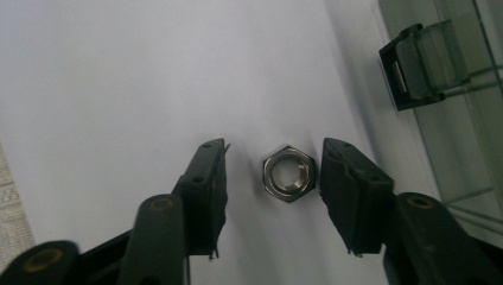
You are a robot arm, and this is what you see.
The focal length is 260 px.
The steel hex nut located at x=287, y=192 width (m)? 0.022
